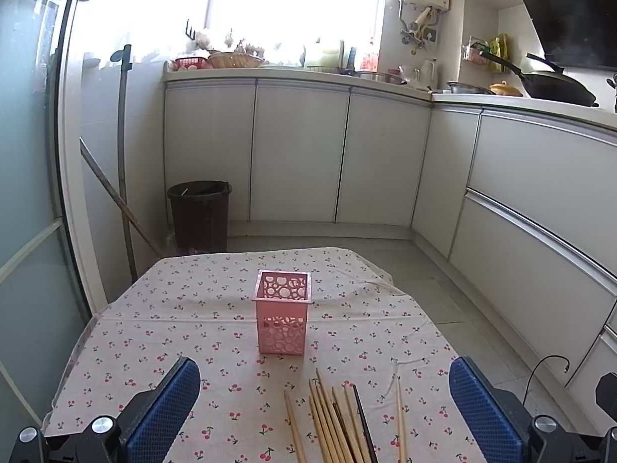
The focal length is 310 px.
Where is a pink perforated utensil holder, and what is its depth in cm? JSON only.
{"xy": [288, 328], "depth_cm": 42.1}
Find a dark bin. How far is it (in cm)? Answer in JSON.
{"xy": [199, 204], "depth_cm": 102.8}
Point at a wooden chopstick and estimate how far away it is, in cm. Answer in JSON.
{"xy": [291, 416], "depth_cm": 34.8}
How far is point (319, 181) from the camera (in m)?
1.362
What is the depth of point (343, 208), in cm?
145.2
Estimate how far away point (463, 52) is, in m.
1.311
